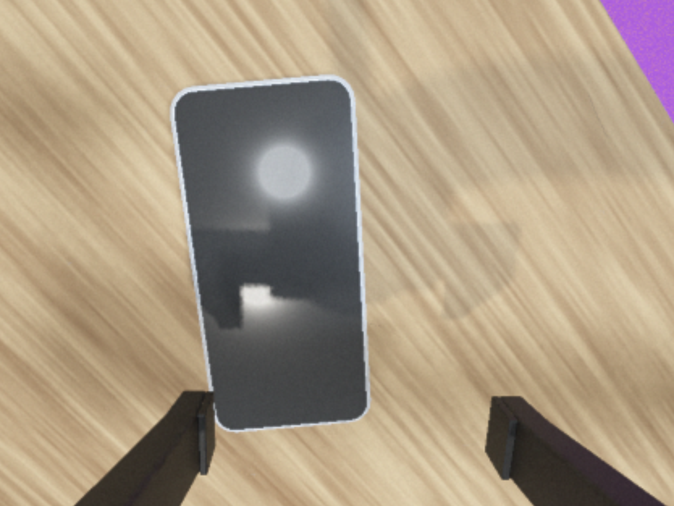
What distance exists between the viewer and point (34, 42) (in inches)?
8.36

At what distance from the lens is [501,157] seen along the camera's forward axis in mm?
240

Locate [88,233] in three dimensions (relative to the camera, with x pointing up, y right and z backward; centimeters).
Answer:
(0.9, -11.2, -22.9)

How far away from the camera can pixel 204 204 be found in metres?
0.223

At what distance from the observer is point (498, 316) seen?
0.255m

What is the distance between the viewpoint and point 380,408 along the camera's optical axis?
25.9 cm

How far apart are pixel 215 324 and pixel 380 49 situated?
13.8 centimetres

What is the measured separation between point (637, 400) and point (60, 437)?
0.292 meters

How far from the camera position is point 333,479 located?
265 millimetres

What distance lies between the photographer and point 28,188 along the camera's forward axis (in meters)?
0.223

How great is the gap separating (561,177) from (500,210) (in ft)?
0.099

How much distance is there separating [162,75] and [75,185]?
2.41 inches

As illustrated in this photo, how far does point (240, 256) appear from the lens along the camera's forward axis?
0.229 metres

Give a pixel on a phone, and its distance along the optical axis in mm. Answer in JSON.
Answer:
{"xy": [277, 248], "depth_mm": 230}

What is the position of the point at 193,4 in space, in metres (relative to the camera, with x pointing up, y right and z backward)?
(0.100, -0.059, -0.216)
